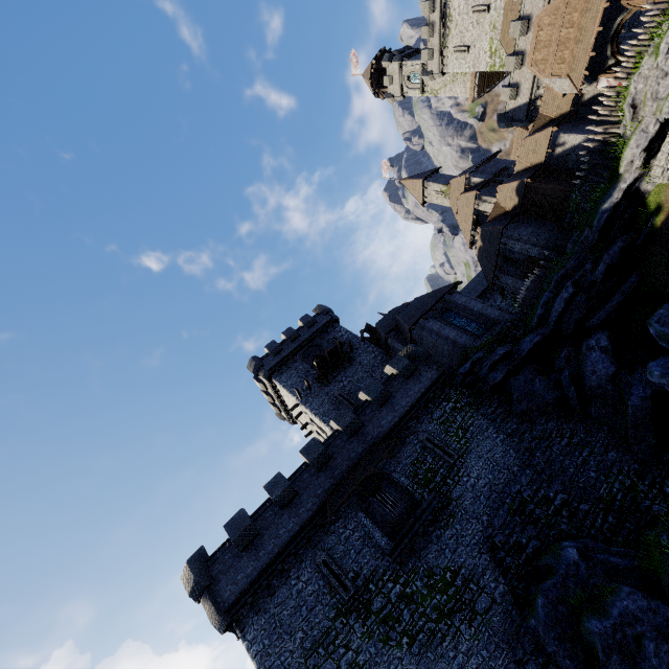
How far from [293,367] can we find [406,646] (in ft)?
78.9

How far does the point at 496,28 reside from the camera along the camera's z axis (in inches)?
1674

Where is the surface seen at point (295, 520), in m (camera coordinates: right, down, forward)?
(-2.30, 10.89, 19.64)

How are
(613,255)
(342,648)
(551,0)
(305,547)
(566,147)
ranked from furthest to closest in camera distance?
(551,0) → (566,147) → (613,255) → (305,547) → (342,648)

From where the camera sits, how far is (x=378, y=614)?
16.4 metres

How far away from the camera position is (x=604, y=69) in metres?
23.3

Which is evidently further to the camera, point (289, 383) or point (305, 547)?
point (289, 383)

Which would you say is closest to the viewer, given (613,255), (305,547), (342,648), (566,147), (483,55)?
(342,648)

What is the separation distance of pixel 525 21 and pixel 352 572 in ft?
175

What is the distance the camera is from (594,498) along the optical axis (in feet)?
56.9

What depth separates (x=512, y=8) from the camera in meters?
39.5

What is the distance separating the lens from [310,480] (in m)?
21.0

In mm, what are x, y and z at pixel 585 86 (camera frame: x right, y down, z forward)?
(18766, -18531, 24969)

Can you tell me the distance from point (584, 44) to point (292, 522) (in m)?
37.3

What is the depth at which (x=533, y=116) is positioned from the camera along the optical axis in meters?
41.0

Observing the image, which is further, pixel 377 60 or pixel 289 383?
pixel 377 60

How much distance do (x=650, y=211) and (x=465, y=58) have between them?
41728 mm

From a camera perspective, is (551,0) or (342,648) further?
(551,0)

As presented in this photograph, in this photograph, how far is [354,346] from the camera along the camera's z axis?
35781mm

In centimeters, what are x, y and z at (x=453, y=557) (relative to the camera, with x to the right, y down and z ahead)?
(615, 1157, 1734)

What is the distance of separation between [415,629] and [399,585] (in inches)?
68.9

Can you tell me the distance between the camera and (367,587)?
17.2m

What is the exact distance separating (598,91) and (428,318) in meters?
20.5
